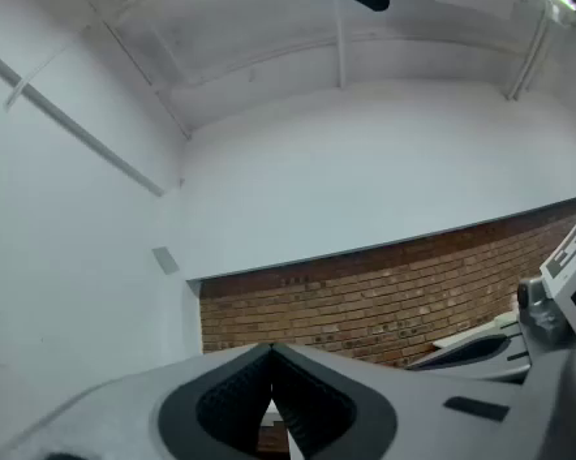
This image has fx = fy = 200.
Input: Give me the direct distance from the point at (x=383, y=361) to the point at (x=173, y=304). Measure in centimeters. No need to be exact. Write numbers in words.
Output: One hundred forty-seven centimetres.
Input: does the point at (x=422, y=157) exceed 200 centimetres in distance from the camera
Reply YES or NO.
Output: NO.
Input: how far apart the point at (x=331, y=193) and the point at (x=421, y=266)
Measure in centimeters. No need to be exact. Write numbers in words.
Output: Seventy-nine centimetres.
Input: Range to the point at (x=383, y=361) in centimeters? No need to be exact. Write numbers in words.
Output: One hundred two centimetres.
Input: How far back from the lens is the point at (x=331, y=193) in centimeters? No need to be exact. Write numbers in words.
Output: One hundred thirty-six centimetres.
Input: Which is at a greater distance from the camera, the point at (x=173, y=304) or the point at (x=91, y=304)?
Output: The point at (x=173, y=304).
